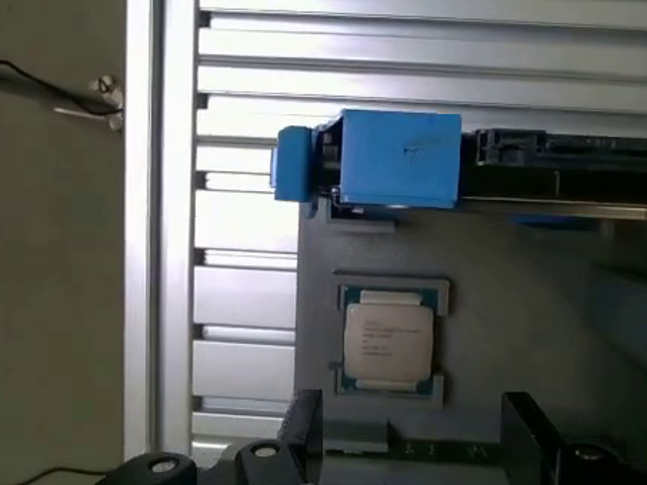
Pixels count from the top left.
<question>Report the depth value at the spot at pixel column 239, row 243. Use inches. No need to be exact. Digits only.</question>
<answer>11</answer>
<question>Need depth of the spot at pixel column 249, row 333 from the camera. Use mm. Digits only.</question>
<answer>296</answer>
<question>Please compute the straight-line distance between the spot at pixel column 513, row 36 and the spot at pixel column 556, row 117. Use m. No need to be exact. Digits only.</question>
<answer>0.04</answer>
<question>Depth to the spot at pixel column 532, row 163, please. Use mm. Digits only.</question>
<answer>123</answer>
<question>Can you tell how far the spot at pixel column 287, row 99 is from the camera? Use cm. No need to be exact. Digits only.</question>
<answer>28</answer>
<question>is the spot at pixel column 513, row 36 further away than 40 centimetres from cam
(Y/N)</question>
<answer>N</answer>
